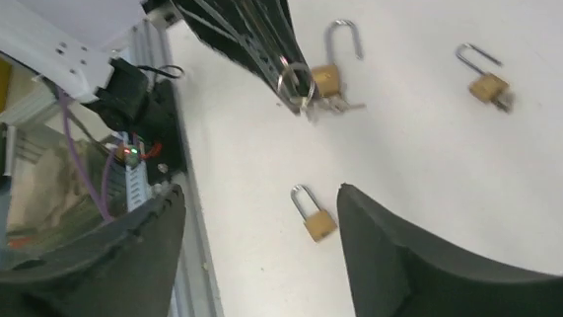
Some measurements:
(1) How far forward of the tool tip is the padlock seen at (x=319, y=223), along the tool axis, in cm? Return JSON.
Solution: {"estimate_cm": 12.7}
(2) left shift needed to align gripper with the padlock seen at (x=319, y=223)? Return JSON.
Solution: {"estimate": false}
